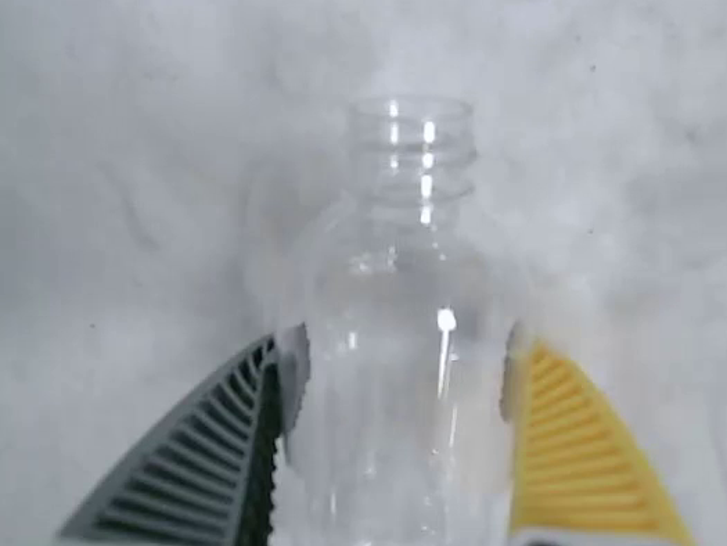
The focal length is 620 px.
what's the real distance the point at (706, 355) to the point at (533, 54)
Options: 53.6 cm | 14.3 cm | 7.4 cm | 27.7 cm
7.4 cm
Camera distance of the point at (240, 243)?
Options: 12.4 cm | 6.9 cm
12.4 cm
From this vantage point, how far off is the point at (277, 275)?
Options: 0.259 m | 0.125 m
0.125 m
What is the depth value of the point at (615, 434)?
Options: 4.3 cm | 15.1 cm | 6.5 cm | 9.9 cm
9.9 cm
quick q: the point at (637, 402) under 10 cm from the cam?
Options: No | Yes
No
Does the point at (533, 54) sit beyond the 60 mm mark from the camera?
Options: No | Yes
Yes
